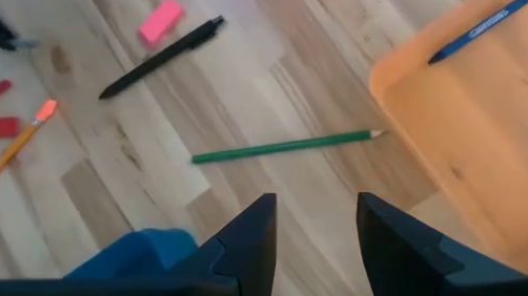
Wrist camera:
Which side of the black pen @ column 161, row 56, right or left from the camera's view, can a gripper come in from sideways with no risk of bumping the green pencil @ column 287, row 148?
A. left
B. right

A

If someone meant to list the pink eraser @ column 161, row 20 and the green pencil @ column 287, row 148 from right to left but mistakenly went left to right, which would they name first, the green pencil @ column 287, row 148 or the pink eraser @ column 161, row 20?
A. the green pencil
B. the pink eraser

B

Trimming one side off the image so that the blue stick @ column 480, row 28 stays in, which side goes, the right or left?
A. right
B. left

B

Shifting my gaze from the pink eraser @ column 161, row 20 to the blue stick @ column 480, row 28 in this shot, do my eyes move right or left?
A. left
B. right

B

